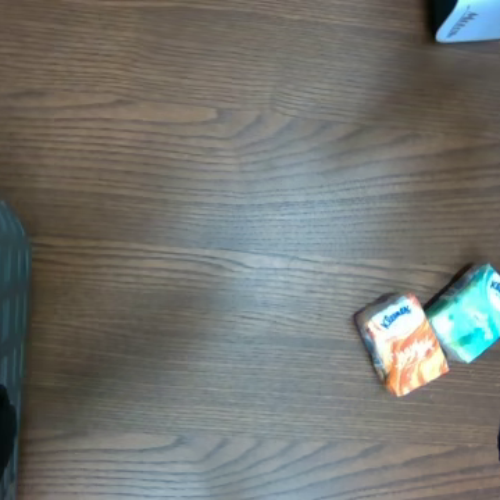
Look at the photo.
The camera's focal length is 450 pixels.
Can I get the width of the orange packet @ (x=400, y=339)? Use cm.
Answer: 5.5
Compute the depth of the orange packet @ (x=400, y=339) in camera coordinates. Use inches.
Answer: 14.8
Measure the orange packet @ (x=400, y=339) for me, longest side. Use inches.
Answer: 3.1
